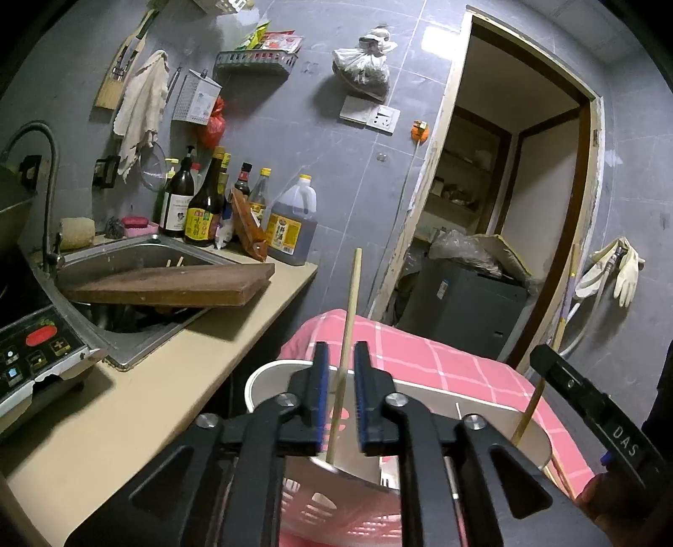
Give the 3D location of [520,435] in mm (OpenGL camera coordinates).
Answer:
(118, -98, -114)

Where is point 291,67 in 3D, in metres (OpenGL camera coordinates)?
(-0.153, 0.710, -0.614)

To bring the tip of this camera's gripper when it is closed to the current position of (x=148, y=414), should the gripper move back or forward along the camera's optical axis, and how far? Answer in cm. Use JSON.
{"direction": "forward", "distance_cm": 3.0}

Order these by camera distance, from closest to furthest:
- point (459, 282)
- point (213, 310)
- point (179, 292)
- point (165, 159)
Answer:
1. point (179, 292)
2. point (213, 310)
3. point (165, 159)
4. point (459, 282)

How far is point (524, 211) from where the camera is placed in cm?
135.9

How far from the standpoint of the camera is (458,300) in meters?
1.14

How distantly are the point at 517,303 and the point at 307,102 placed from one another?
134.9 cm

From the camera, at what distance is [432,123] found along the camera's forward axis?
64.9cm

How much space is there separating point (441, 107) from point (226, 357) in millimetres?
874

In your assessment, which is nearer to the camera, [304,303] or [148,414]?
[148,414]

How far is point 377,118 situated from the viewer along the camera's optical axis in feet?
2.15

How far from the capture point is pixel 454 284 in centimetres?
112.8

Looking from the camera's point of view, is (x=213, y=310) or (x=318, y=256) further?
(x=318, y=256)

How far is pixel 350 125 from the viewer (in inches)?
26.57

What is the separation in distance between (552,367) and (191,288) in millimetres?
363

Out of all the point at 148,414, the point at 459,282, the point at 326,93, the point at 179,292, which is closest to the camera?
the point at 148,414

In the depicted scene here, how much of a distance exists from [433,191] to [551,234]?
1.05m

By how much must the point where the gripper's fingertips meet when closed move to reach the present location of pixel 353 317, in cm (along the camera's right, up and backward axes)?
(0.9, 1.6, -1.1)

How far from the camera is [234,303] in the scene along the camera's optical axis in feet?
0.92

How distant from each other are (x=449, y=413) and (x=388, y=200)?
26.83 inches

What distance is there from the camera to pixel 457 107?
5.286 feet

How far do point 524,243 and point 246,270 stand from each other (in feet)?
5.32

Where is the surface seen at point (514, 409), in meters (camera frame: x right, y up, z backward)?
(0.121, -0.086, -0.131)

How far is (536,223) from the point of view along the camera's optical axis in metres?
1.21

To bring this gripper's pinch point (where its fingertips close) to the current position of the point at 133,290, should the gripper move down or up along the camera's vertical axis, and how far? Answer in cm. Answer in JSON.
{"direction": "up", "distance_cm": 2.5}

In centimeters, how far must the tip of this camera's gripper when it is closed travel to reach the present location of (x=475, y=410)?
10.5

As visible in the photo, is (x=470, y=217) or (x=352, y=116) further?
(x=470, y=217)
